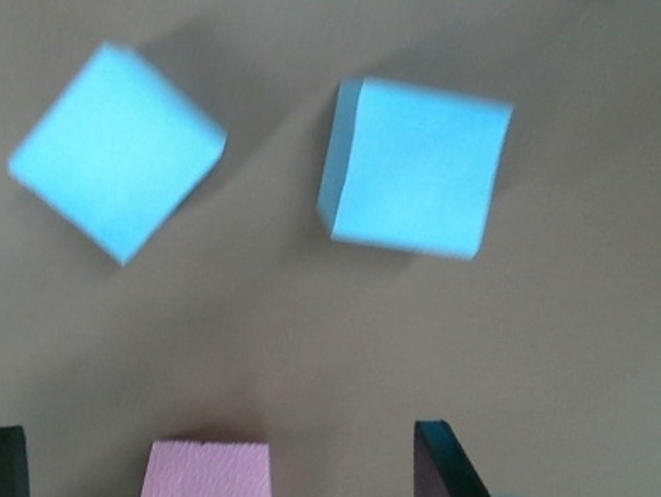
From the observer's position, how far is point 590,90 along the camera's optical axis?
0.320 m

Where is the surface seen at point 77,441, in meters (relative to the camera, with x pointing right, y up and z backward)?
(-0.131, -0.100, -0.335)

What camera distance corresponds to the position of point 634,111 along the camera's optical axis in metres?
0.325

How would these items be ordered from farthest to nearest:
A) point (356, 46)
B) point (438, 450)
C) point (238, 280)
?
point (238, 280) → point (356, 46) → point (438, 450)

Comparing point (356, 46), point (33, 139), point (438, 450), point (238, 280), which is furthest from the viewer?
point (238, 280)

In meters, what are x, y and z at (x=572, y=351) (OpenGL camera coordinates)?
(0.124, -0.053, -0.358)

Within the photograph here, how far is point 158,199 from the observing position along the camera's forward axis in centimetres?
24.9

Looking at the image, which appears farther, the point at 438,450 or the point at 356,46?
the point at 356,46

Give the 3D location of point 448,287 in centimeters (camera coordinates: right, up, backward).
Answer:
(5.8, -1.9, -33.9)

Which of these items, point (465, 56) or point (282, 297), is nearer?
point (465, 56)

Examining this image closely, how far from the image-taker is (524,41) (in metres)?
0.309

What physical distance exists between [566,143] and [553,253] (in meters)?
0.055

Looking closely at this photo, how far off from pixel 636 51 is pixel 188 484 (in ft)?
0.969

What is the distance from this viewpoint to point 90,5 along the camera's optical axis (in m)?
0.279

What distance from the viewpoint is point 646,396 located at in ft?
1.216

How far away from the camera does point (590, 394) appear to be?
36.6 cm

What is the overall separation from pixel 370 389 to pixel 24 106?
0.726ft

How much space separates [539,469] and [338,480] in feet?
0.359

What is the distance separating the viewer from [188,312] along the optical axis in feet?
1.066

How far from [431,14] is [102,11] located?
0.494ft

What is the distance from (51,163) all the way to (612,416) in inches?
12.26

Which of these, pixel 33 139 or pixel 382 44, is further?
pixel 382 44

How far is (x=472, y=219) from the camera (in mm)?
269
